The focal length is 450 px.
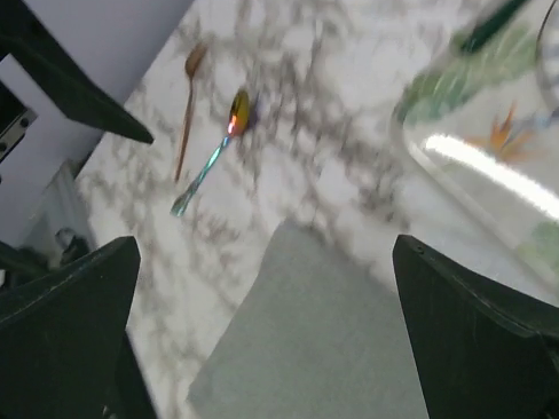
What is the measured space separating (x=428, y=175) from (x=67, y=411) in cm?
37.5

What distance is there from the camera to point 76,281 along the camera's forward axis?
0.349 ft

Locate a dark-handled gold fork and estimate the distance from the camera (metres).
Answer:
[510, 7], 0.396 metres

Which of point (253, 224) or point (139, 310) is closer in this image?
point (253, 224)

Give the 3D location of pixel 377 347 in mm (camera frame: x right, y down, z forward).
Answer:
(89, 125, 414)

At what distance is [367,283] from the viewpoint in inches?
17.06

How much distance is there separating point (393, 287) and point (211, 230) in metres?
0.259

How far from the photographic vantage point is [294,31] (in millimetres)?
571

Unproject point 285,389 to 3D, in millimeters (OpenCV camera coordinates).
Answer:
(6, 181, 461)

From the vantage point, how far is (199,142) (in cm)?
63.8

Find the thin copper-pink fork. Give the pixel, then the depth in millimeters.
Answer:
[188, 113], 671 millimeters

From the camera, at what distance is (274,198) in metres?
0.530

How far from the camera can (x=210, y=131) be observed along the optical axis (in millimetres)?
631

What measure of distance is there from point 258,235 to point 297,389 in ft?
0.569

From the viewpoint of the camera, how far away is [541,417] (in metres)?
0.067

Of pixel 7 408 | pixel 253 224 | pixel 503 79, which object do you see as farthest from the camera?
pixel 253 224

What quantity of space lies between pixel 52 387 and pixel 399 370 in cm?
35.3

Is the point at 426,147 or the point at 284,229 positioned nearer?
the point at 426,147

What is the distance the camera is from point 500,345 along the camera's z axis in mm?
78
